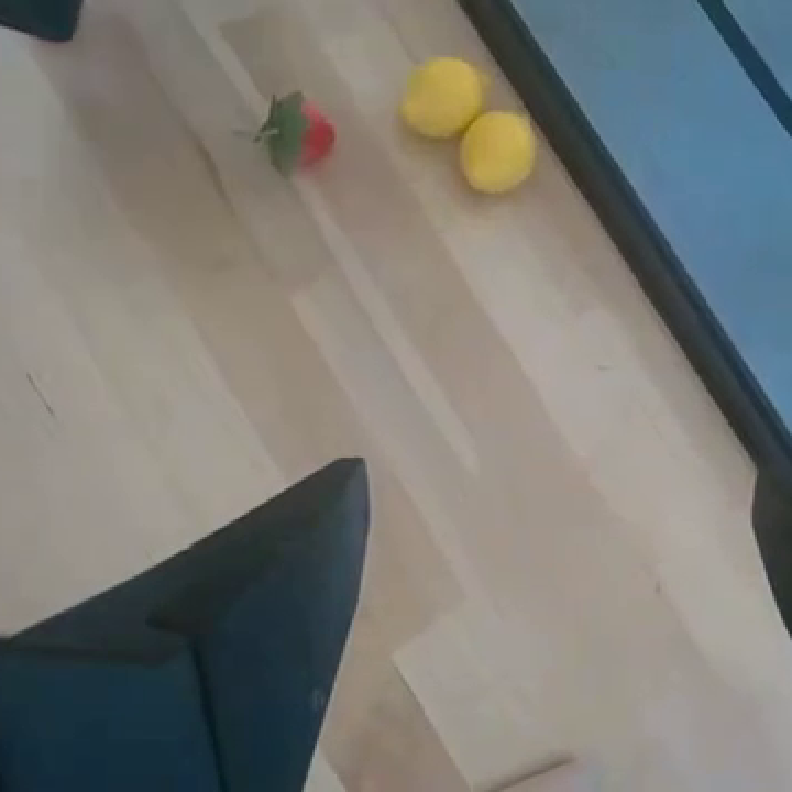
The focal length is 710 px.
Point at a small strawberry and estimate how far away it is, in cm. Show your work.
Location: (298, 135)
Edges: (268, 149), (322, 112)
Span in the image = sqrt((322 - 268)^2 + (149 - 112)^2) = 65 px
Actual span ≈ 3.6 cm
Distance = focal length * actual span / span in the image = 710 * 3.6 / 65 = 39.3 cm
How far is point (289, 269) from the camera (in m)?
0.378
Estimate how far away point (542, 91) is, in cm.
45.0
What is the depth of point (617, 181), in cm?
44.4
